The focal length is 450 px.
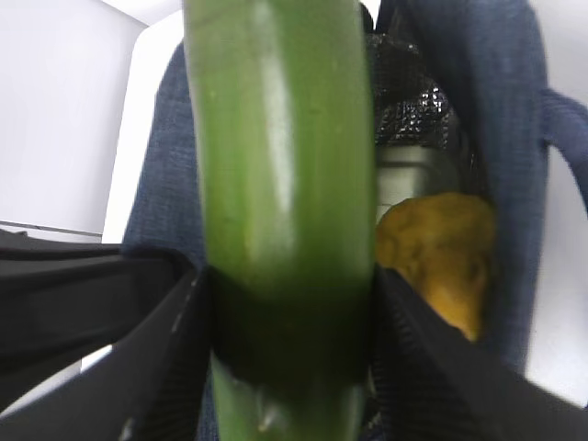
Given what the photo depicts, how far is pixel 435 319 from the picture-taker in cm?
9.0

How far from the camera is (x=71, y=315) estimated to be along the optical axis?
147 mm

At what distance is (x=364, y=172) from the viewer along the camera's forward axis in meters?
0.104

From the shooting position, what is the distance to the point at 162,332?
85 millimetres

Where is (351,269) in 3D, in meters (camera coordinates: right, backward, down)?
(0.013, -0.103, 0.015)

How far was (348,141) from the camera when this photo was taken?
0.099m

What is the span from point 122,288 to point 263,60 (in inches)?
3.89

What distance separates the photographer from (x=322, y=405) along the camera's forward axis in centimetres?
10.7

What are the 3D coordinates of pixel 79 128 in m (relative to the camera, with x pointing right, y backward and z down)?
(-0.287, -0.602, -0.101)

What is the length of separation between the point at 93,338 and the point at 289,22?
0.119 meters

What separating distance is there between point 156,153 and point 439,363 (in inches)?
4.68

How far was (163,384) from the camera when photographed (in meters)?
0.070

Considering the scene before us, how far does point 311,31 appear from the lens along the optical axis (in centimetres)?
9.4

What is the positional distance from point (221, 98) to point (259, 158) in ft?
0.052

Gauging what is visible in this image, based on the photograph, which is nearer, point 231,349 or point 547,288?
point 231,349

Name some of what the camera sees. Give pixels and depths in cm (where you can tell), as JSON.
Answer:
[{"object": "lunch box", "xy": [409, 175], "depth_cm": 25.5}, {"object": "pear", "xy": [441, 257]}]

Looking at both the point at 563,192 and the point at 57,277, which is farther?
the point at 563,192

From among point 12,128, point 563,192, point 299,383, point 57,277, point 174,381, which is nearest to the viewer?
point 174,381
